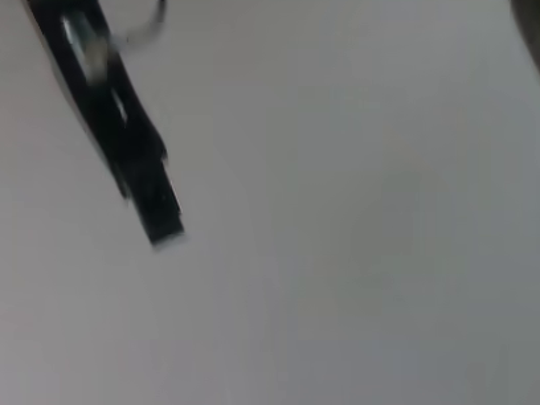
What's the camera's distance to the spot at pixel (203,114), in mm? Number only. 432
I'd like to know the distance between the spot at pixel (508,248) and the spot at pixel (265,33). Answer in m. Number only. 0.171
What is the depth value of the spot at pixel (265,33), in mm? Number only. 439
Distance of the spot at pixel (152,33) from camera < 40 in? yep
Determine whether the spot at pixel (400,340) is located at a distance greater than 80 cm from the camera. nope
